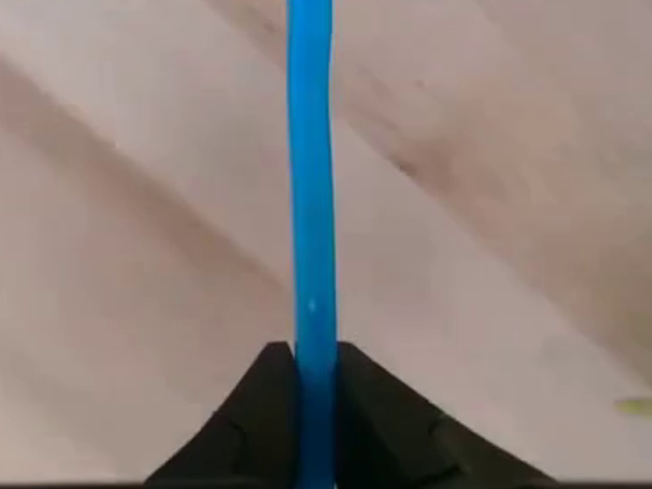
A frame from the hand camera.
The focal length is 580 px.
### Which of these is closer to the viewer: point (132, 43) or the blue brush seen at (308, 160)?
the blue brush seen at (308, 160)

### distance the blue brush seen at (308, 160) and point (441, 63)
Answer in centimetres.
8.4 centimetres

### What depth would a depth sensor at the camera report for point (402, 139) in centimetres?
16.6 centimetres

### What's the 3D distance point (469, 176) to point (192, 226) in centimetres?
8.0 centimetres

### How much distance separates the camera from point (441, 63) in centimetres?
16.6 centimetres

